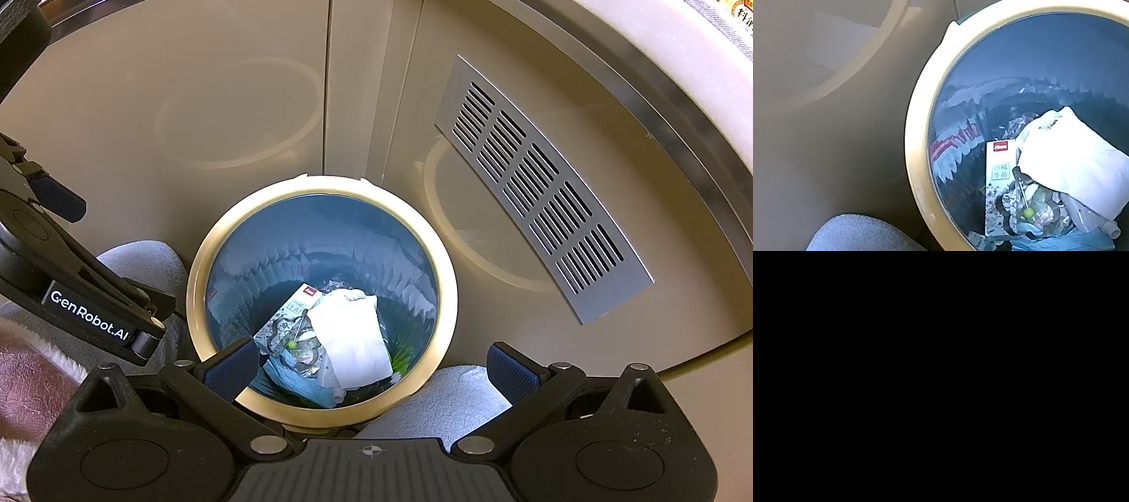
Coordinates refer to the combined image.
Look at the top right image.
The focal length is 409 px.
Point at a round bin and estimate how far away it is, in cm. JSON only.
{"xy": [920, 158], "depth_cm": 33.8}
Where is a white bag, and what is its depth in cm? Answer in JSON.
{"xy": [1080, 166], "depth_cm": 50.6}
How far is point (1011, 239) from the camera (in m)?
0.500
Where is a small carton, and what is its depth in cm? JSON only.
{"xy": [999, 185], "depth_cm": 54.5}
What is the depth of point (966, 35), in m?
0.364
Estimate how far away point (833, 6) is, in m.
0.240
